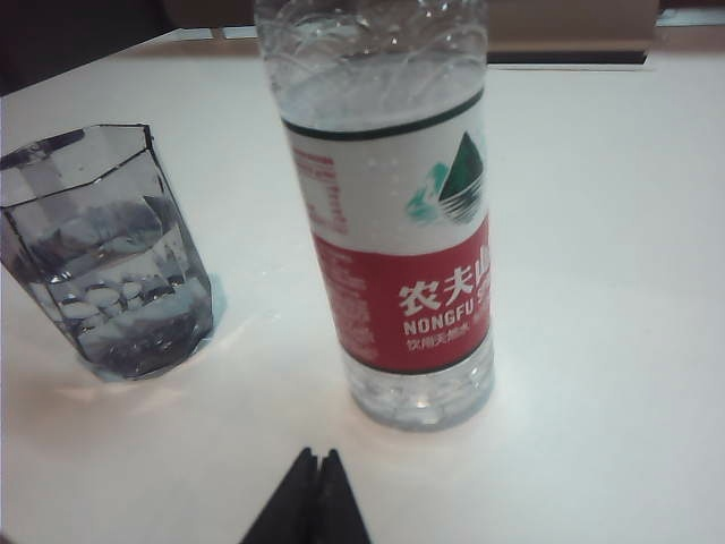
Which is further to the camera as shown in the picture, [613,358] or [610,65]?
[610,65]

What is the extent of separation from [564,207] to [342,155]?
21.9cm

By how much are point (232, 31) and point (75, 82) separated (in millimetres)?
267

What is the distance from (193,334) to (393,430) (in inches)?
4.50

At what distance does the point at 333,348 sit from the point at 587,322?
11.7 cm

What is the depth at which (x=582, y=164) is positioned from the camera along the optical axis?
34.6 cm

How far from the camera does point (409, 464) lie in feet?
0.63

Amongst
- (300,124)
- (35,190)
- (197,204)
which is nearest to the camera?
(300,124)

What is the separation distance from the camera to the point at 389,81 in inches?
4.60

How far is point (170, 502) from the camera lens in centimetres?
19.5

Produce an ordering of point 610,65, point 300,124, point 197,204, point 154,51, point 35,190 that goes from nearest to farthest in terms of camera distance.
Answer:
1. point 300,124
2. point 35,190
3. point 197,204
4. point 610,65
5. point 154,51

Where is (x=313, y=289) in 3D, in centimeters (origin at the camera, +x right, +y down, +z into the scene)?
(-3.1, 1.1, 28.6)

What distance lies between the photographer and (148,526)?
7.44 inches

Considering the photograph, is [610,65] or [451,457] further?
[610,65]

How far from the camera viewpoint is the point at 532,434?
0.631 ft

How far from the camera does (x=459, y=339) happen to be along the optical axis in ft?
0.57

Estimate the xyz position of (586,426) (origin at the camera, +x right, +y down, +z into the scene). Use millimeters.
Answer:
(80, 58, 191)

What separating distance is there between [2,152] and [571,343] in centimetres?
64.2

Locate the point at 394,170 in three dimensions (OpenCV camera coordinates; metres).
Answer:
(0.006, -0.025, 0.129)

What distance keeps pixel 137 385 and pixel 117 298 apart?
0.05m

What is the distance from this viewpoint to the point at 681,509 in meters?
0.16

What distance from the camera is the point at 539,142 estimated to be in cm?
38.6
